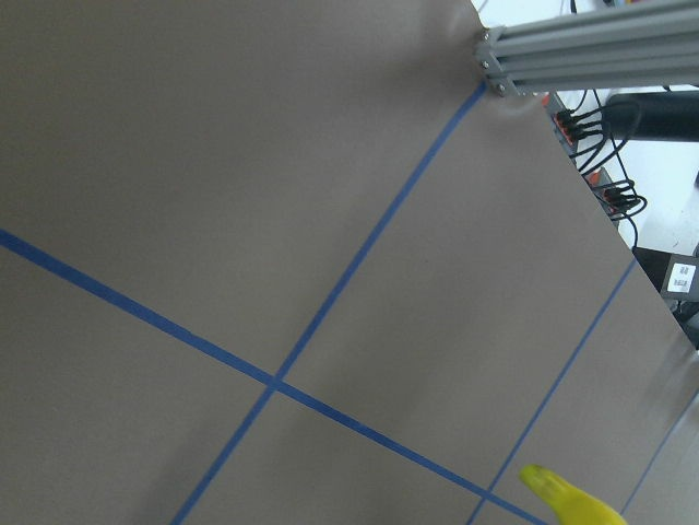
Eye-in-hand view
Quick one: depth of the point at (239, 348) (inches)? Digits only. 17.7
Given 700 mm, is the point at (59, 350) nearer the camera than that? Yes.
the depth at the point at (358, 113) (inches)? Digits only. 17.8
